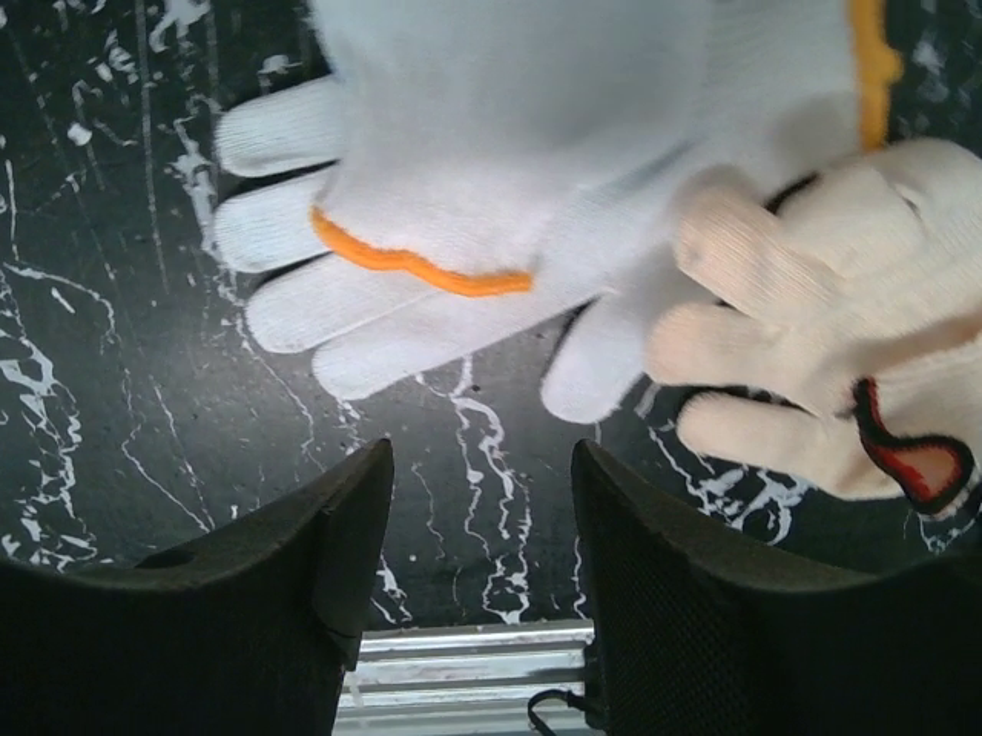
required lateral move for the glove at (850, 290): right
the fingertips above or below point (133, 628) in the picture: above
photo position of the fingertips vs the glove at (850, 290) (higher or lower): lower
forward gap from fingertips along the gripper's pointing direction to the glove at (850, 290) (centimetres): 7.8
